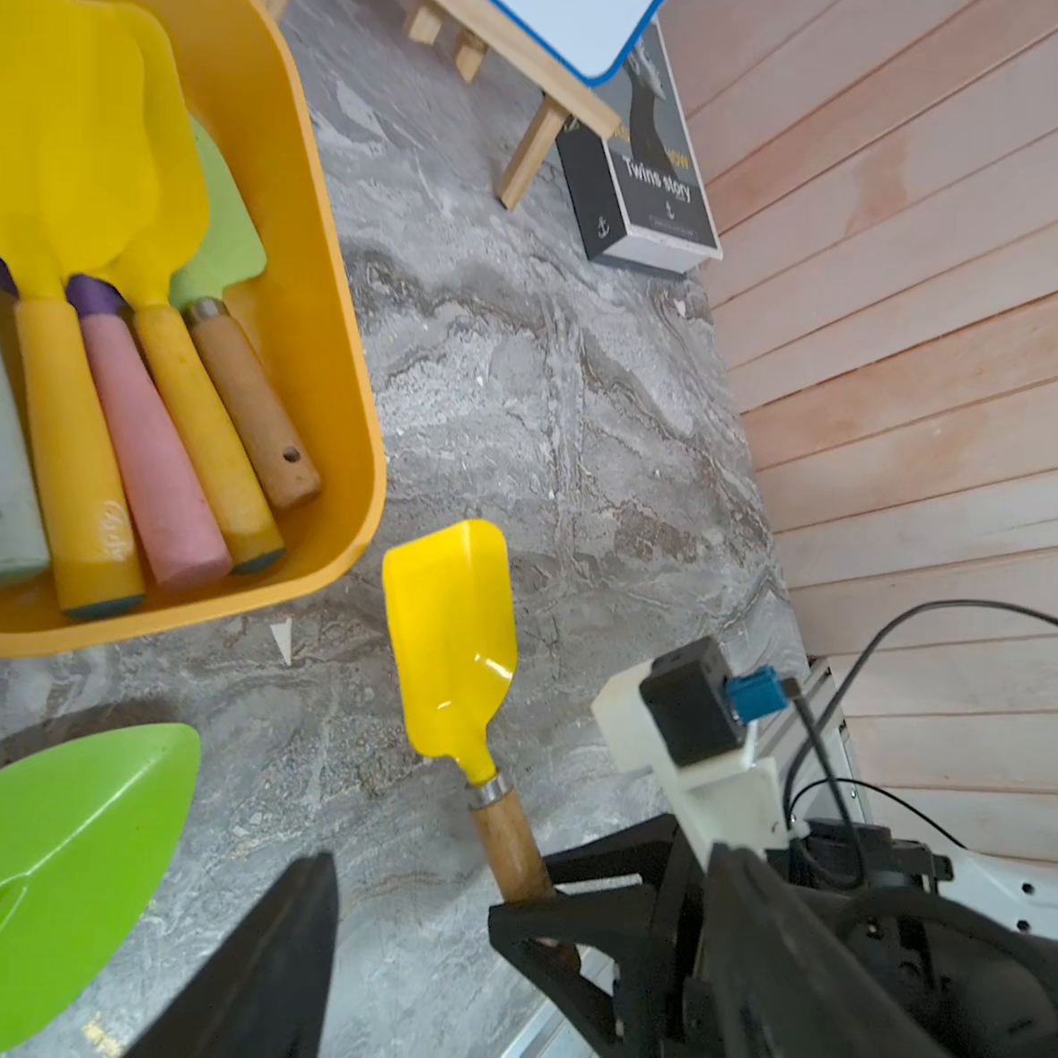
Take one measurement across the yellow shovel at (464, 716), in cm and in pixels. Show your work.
Actual size ≈ 12.6 cm
Edge pixels: (439, 531), (483, 849)
Size in the image = √((483 − 439)² + (849 − 531)²) = 321 px
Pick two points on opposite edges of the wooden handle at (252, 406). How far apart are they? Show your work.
Actual size ≈ 8.2 cm
Edge pixels: (208, 317), (301, 502)
Size in the image = √((301 − 208)² + (502 − 317)²) = 207 px
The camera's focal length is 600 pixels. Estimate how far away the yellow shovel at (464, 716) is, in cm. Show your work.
Depth = focal length × actual size / size in the image = 600 × 12.6 / 321 = 23.6 cm
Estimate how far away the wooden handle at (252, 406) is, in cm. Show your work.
Depth = focal length × actual size / size in the image = 600 × 8.2 / 207 = 23.8 cm
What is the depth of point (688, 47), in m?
0.662
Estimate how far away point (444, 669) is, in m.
0.249
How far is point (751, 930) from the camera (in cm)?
7.8
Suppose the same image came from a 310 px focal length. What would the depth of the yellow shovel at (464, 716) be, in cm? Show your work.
Depth = focal length × actual size / size in the image = 310 × 12.6 / 321 = 12.2 cm
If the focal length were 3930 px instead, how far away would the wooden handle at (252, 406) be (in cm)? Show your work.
Depth = focal length × actual size / size in the image = 3930 × 8.2 / 207 = 155.7 cm
